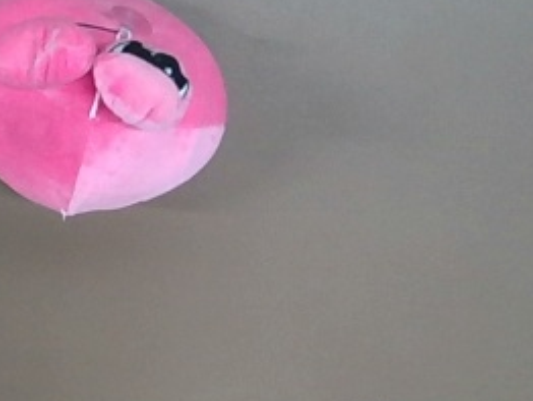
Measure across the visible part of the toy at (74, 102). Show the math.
True size ≈ 15.5 cm
Endpoints: (0, 177), (167, 10)
Apparent size = √((167 - 0)² + (177 - 10)²) = 236 px
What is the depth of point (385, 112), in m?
0.603
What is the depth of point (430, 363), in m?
0.636
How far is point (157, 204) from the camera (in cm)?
61.7
